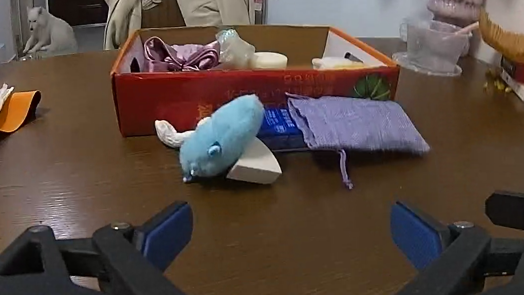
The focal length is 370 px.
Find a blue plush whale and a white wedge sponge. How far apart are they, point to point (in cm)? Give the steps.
Blue plush whale: at (222, 138), depth ~ 28.8 cm
White wedge sponge: at (256, 167), depth ~ 30.0 cm
Difference across the image ~ 3.5 cm
Depth difference = 30.0 - 28.8 = 1.2 cm
Total distance = sqrt(difference across the image**2 + depth difference**2) = sqrt(3.5**2 + 1.2**2) = 3.7 cm
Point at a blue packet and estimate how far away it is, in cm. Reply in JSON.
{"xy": [280, 125], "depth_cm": 36.5}
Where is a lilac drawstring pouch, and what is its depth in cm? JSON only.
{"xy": [357, 125], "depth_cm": 35.5}
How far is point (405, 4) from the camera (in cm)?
107.1
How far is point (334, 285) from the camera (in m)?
0.22
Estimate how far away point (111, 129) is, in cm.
38.2
